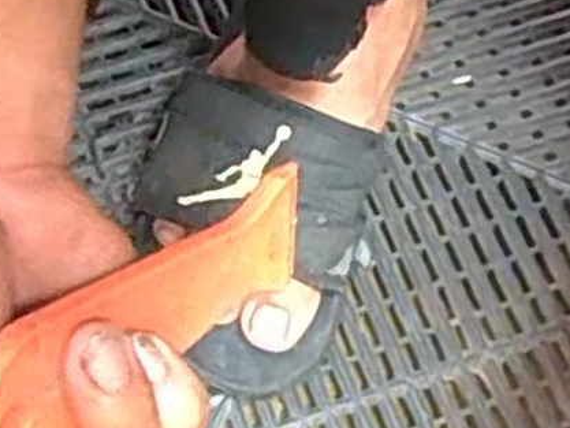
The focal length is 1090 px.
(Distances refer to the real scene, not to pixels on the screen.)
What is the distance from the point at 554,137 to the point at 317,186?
14.6 centimetres

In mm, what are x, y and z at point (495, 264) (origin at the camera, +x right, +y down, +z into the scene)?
(101, 24, 535)

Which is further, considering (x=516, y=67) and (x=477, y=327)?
(x=516, y=67)

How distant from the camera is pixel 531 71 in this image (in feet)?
1.893

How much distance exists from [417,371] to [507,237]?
0.272 ft

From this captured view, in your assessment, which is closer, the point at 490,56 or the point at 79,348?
the point at 79,348

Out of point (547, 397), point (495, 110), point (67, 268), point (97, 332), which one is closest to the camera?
point (97, 332)

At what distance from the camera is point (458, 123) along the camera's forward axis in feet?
1.849

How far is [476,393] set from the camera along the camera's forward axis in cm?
50.9

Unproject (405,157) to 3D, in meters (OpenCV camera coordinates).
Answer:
(0.061, -0.028, 0.553)

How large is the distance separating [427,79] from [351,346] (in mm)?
149

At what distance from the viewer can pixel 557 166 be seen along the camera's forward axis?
1.823 feet

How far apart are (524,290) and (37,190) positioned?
0.317 meters

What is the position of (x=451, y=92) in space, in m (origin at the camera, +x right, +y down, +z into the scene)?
(0.087, -0.063, 0.569)

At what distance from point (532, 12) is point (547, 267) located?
0.473ft

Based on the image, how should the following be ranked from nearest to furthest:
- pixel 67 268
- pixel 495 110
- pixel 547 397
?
pixel 67 268
pixel 547 397
pixel 495 110

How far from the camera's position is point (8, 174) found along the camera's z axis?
0.875 feet

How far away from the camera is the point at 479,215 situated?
0.544 meters

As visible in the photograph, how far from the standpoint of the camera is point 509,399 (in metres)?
0.509

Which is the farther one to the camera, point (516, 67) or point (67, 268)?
point (516, 67)

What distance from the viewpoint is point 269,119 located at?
48.0 centimetres

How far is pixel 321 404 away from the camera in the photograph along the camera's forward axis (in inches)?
19.78

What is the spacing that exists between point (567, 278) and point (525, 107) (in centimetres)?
9.4
